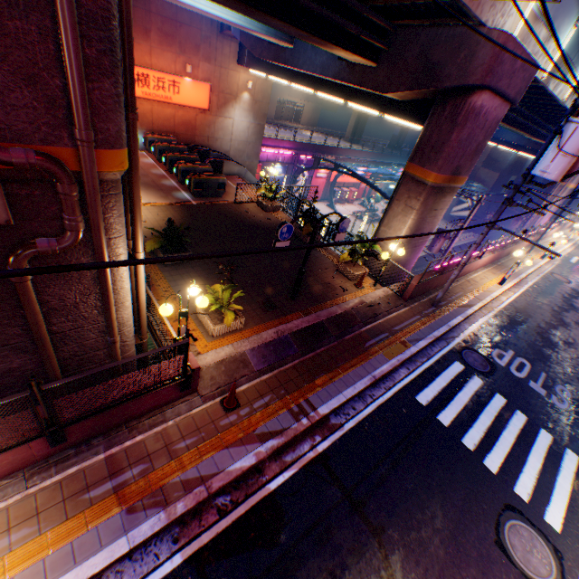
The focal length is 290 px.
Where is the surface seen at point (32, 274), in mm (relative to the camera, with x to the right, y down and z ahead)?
(-1248, -72, 1403)

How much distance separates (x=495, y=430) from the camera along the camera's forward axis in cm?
880

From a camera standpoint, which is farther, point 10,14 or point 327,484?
point 327,484

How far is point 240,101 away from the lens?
2191cm

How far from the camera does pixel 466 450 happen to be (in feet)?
26.2

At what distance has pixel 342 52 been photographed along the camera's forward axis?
34.9ft

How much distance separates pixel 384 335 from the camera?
10.8 metres

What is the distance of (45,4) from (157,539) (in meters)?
7.70

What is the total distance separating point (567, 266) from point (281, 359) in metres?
29.6

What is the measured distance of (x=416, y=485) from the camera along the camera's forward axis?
271 inches

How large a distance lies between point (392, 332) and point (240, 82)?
68.6 ft

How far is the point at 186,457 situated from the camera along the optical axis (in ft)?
19.5

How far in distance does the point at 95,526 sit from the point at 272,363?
4829mm

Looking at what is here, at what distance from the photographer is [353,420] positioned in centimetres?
785

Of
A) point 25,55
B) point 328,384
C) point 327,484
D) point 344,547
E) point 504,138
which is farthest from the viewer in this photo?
point 504,138

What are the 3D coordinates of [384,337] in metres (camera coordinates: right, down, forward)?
(3.47, 1.78, 10.64)

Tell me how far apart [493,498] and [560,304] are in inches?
649

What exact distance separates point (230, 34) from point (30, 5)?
2039cm

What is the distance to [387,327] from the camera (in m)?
11.2

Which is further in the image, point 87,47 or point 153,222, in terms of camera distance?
point 153,222

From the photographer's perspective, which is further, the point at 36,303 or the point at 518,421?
the point at 518,421

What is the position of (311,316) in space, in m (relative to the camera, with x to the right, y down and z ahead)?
(0.78, 0.94, 10.20)

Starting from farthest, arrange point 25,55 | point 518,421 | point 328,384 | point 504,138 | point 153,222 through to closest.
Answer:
point 504,138 > point 153,222 > point 518,421 > point 328,384 > point 25,55
